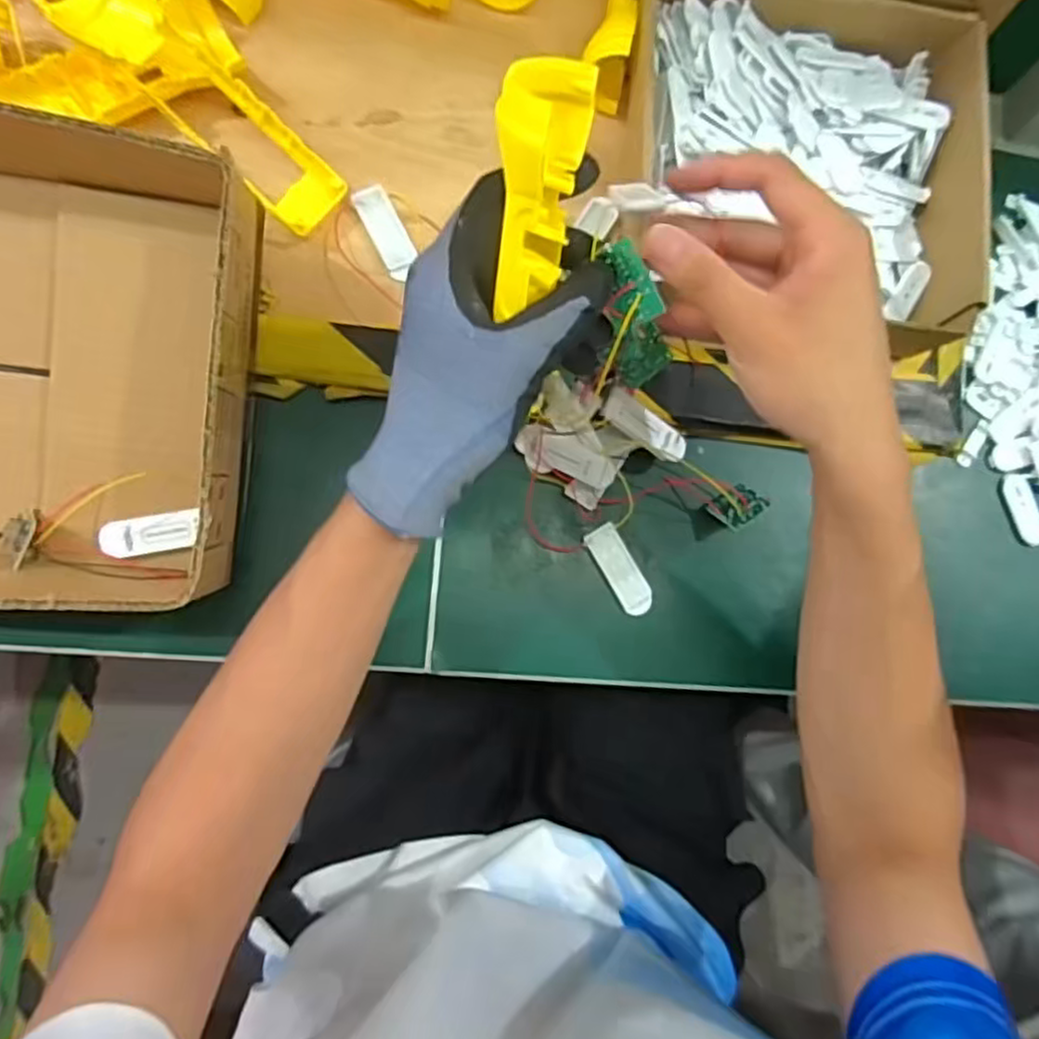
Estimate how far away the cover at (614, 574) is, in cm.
44.1
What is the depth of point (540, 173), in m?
0.268
